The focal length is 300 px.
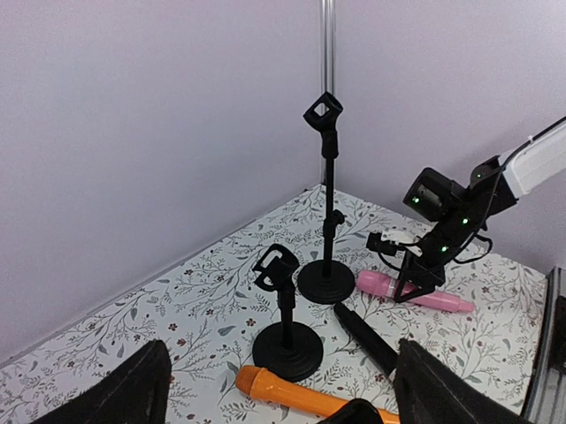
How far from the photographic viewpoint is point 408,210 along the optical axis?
0.80 m

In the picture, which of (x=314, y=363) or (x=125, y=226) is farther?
(x=125, y=226)

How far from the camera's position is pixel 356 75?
0.75 meters

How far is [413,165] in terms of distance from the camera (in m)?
0.74

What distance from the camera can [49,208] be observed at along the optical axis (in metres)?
0.42

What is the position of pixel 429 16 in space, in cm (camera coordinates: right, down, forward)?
(34.2, -44.0, 53.7)

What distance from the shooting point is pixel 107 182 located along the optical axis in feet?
1.59

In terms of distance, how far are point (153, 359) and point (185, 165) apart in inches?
21.84

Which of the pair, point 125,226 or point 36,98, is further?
point 125,226

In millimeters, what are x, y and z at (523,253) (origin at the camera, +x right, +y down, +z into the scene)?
(618, 115, 587)

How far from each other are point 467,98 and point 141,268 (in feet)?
2.68

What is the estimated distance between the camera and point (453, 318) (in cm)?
46.5

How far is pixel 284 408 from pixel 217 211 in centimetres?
46.0

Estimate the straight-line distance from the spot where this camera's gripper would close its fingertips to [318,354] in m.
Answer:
0.38

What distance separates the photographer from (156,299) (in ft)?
1.79

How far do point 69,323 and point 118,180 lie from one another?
0.32m

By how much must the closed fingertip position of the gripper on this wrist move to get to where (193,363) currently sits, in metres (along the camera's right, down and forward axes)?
(-0.140, 0.198, 0.334)

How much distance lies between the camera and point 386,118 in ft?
2.43

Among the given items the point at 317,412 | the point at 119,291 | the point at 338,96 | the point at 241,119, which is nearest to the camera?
the point at 317,412

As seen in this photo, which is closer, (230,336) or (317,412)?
(317,412)

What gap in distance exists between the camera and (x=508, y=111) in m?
0.51

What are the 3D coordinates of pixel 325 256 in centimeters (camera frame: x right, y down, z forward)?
(8.2, 8.7, 53.2)

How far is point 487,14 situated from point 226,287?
79.9cm

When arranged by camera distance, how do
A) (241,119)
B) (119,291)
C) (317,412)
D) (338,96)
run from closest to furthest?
(317,412), (119,291), (241,119), (338,96)

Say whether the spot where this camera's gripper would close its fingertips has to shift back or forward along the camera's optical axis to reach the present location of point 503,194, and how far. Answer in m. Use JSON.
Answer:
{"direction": "forward", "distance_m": 0.235}

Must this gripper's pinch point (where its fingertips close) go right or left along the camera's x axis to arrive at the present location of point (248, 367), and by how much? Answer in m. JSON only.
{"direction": "left", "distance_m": 0.045}

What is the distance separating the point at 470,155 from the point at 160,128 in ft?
2.25
